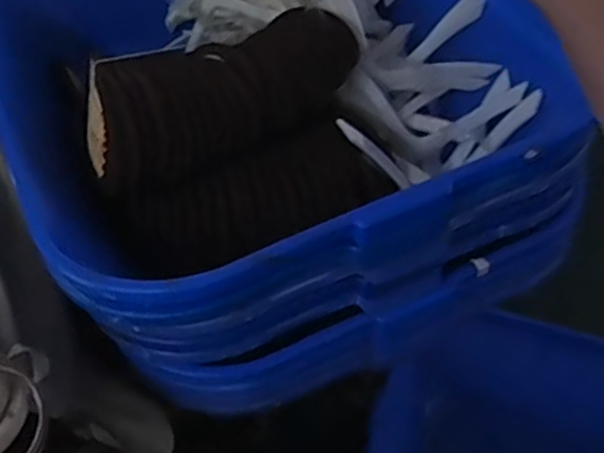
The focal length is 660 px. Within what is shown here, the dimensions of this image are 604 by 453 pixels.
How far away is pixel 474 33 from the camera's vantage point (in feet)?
2.343

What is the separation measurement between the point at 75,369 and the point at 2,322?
0.307 ft

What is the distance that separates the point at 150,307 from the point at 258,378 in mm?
156

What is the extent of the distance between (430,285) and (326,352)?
11.0 cm

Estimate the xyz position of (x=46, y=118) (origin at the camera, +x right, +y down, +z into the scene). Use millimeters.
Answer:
(-270, -114, 674)

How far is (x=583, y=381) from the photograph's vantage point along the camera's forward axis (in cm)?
112.9

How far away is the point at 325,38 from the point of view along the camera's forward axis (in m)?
0.639

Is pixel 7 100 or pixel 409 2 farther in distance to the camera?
pixel 409 2

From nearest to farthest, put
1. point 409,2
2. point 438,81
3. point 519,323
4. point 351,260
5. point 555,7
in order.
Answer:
point 555,7 < point 351,260 < point 438,81 < point 409,2 < point 519,323

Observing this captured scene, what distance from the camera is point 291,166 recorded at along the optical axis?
62.9 cm

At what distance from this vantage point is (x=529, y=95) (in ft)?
2.121

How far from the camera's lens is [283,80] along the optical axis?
631 mm

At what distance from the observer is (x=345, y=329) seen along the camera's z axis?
594mm

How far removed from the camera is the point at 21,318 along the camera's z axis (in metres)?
0.591

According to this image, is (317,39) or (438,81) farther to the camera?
(438,81)

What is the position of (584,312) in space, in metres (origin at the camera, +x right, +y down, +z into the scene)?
(0.543, 0.164, 1.350)

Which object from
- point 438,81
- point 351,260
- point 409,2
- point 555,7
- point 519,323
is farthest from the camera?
point 519,323

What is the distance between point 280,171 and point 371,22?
273mm

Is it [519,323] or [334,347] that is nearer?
[334,347]

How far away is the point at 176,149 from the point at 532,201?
32.3cm

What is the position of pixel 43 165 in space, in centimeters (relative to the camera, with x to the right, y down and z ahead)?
(-24.1, -5.7, 59.6)

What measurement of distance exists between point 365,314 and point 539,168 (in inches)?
7.55

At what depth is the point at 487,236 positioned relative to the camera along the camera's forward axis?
2.006ft
